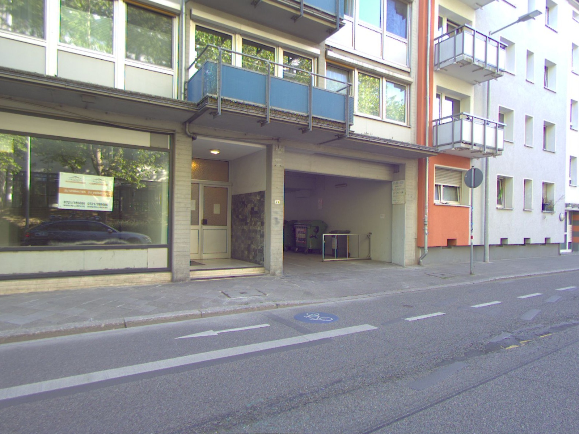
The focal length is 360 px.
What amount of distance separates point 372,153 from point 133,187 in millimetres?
8029

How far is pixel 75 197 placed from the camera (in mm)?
7043

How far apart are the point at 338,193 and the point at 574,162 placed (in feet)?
44.4

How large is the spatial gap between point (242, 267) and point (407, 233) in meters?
6.17

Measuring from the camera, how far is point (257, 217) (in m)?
9.79

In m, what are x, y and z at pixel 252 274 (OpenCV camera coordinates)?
(-0.97, 1.41, 9.05)

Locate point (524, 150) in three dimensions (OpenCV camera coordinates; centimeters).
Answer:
(1041, -282, 1646)

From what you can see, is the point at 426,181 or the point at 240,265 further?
the point at 426,181

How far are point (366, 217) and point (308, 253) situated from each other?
2.66m

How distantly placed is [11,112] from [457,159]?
13631mm

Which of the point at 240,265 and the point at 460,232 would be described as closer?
the point at 240,265

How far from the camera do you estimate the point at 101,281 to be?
723 centimetres

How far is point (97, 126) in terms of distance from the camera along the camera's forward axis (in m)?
7.18

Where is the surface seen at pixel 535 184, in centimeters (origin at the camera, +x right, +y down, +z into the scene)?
(1129, -142, 1708)

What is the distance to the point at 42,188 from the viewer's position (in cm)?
1799

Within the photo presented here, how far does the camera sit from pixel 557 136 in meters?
18.2

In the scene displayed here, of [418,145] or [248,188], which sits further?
[418,145]

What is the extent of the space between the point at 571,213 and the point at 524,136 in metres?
6.30

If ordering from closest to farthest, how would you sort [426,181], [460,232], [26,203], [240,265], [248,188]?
[240,265] < [248,188] < [426,181] < [460,232] < [26,203]

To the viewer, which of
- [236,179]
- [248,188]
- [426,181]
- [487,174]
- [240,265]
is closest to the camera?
[240,265]

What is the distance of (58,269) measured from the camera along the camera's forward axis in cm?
681

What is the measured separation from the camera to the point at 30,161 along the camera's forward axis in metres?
12.5

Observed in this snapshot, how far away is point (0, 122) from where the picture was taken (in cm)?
634
